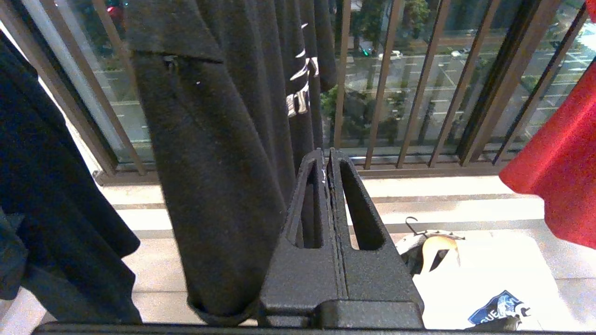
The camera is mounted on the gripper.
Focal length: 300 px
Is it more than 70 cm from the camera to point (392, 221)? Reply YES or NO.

YES

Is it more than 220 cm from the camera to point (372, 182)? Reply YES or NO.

NO

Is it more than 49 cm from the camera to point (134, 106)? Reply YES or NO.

YES

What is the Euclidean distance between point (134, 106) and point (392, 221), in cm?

Estimated: 112.0 cm.

